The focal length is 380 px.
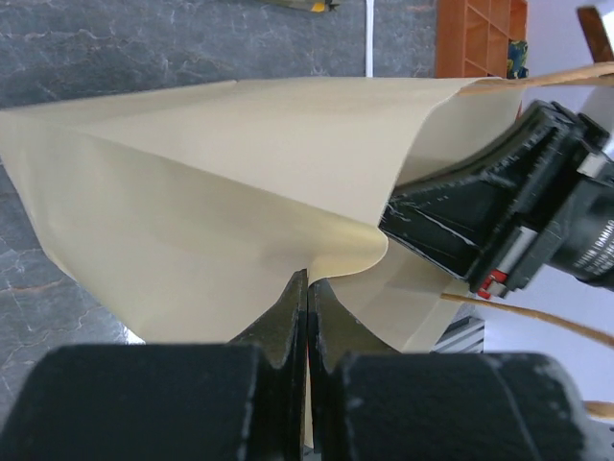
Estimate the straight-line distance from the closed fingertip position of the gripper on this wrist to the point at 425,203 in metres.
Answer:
0.10

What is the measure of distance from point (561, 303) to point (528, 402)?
0.86 metres

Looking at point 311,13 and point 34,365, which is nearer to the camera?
point 34,365

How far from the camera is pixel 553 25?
2.369 feet

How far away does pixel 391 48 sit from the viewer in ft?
1.79

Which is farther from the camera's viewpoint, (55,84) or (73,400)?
(55,84)

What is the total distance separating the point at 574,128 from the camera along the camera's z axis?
17.4 cm

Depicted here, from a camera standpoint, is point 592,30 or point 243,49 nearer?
point 592,30

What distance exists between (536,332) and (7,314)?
34.22 inches

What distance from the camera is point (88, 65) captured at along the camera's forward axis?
295 millimetres

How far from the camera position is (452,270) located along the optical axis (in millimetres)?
221

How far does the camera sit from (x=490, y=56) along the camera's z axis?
2.222ft

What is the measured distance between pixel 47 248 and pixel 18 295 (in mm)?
47

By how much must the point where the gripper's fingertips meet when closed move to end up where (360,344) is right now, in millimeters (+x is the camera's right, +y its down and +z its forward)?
(12, 5, -69)

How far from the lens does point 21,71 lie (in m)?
0.27

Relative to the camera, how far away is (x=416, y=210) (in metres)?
0.23

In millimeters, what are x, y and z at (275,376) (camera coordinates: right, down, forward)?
(-4, 16, 43)

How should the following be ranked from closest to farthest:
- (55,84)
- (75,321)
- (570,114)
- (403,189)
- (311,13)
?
(570,114), (403,189), (55,84), (75,321), (311,13)

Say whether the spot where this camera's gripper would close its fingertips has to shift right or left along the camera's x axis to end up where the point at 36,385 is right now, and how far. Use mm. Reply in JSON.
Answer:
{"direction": "left", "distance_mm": 22}

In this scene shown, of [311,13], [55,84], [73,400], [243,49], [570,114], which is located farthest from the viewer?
[311,13]

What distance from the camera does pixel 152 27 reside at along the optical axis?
1.063 ft

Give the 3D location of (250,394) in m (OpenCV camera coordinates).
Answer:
(-0.006, 0.015, 0.035)

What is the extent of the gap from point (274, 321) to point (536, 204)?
0.16 m

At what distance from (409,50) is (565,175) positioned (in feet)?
1.53

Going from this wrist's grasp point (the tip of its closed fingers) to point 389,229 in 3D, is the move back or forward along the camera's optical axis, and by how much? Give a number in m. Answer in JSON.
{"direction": "forward", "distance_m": 0.087}

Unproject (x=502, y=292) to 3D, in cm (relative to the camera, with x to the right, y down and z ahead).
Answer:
(10.4, 3.3, 20.6)
